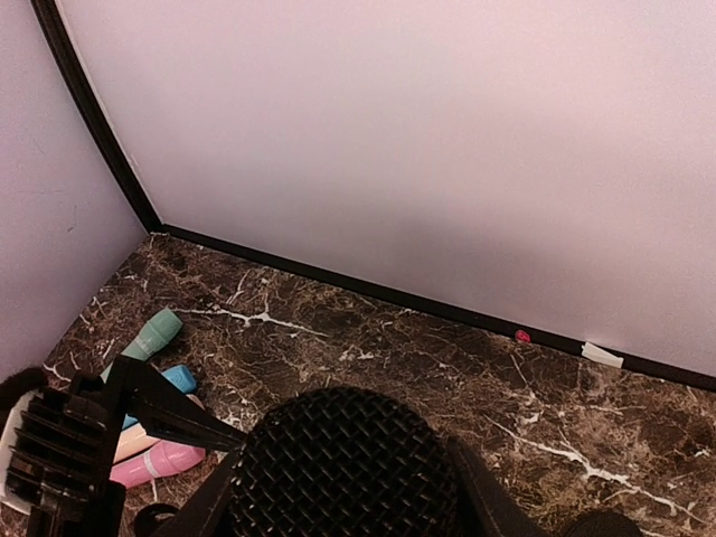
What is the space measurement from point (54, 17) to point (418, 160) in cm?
62.7

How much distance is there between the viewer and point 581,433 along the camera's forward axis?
1.181 feet

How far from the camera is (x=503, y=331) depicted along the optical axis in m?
0.481

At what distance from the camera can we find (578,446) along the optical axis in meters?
0.351

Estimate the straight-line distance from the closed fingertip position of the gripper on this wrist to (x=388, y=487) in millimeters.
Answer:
44

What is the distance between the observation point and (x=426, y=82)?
0.310 m

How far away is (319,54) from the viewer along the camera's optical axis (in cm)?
33.2

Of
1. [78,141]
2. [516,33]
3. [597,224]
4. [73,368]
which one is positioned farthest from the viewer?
[78,141]

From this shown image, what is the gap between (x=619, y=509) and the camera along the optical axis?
29.0 cm

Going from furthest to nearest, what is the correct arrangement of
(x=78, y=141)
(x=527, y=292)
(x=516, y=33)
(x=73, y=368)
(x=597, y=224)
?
1. (x=78, y=141)
2. (x=73, y=368)
3. (x=527, y=292)
4. (x=597, y=224)
5. (x=516, y=33)

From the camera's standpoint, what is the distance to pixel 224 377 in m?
0.478

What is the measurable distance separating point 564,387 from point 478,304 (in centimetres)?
16.1

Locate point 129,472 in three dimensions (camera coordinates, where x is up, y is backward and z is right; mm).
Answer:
(-243, -363, -261)

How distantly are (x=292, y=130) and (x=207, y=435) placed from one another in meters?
0.346

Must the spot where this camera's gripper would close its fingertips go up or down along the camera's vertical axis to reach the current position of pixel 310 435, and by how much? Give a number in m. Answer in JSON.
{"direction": "up", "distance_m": 0.024}

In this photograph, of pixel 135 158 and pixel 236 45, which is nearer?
pixel 236 45

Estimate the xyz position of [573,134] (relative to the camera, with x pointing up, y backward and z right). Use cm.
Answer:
(11.6, -27.8, 19.5)

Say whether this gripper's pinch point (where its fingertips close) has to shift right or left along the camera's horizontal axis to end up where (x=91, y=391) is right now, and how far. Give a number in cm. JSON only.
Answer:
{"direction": "left", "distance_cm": 12.2}

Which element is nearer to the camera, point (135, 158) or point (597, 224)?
point (597, 224)

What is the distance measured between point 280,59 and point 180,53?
15.4cm

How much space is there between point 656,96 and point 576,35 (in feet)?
0.267

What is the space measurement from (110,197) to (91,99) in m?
0.202

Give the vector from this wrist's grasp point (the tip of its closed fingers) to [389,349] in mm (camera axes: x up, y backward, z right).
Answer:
(-50, -382, 53)

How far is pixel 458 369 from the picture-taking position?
444 mm

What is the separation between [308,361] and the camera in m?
0.479

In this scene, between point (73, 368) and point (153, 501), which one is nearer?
point (153, 501)

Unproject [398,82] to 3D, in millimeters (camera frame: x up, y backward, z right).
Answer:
(171, -321, 47)
